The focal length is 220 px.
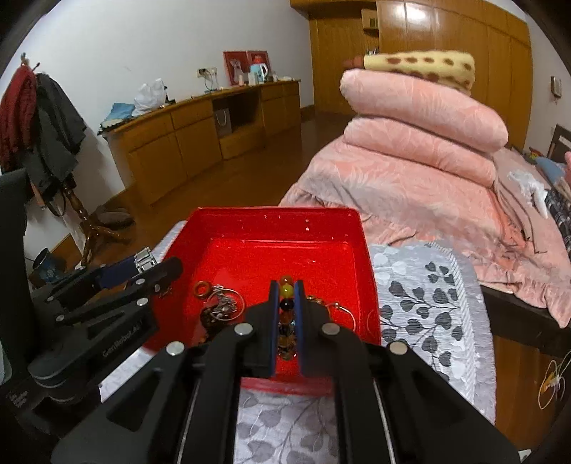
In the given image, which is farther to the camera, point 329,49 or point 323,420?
point 329,49

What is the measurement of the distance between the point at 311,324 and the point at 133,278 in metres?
0.115

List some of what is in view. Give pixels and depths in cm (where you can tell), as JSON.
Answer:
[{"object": "multicoloured bead bracelet", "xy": [286, 307]}, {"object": "red tin box", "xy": [271, 218], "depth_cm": 32.0}, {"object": "coat rack", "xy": [89, 228]}, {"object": "tablecloth", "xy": [425, 286], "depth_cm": 25.8}, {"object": "brown ring", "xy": [203, 286]}]

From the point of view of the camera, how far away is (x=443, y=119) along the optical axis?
50.0 cm

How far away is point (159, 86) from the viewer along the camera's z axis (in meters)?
1.110

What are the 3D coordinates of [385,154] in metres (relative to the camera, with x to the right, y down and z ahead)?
(0.364, -0.294, 0.711)

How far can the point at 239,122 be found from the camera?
195.4 centimetres

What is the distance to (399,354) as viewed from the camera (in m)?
0.062

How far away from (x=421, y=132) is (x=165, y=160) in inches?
58.59

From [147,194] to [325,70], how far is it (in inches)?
131.12

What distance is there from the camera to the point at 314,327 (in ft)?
0.273

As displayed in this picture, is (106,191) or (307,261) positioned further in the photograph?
(106,191)

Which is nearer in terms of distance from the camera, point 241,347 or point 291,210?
point 241,347

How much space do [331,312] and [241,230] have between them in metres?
0.186

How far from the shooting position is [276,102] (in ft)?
6.635

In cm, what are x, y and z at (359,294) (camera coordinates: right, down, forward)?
(9.3, 7.7, 26.4)

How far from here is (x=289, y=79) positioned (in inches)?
81.18

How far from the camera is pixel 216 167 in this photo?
1748mm
